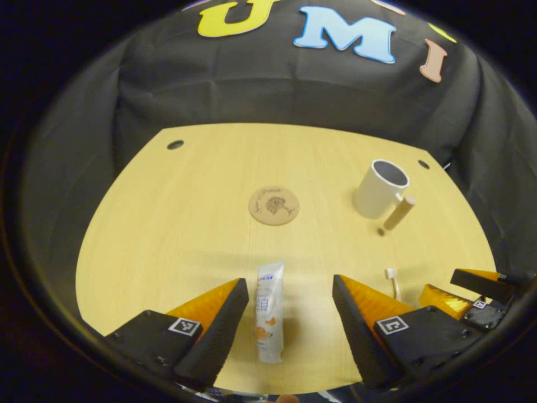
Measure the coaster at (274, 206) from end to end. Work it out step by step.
Physical span ≈ 9.9 cm
Edges: (249, 205), (299, 205)
Apparent span = 299 − 249 = 50 px
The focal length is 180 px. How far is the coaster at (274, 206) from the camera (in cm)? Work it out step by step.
Distance from the camera = focal length × physical span / apparent span = 180 × 9.9 / 50 = 35.6 cm
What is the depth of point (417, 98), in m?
0.489
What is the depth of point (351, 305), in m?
0.096
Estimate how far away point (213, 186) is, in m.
0.370
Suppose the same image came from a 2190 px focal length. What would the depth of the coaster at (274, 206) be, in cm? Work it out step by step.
Distance from the camera = focal length × physical span / apparent span = 2190 × 9.9 / 50 = 433.6 cm
